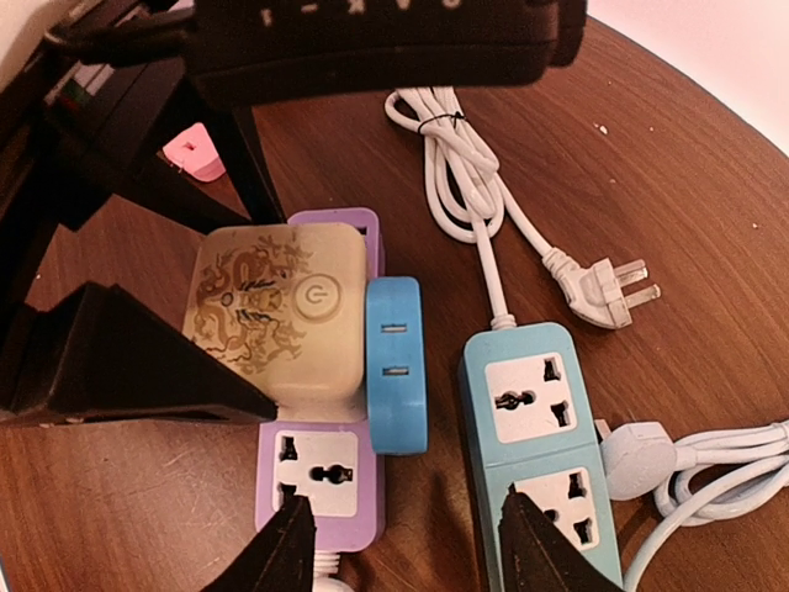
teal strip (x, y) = (535, 432)
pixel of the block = (276, 307)
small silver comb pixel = small silver comb not found
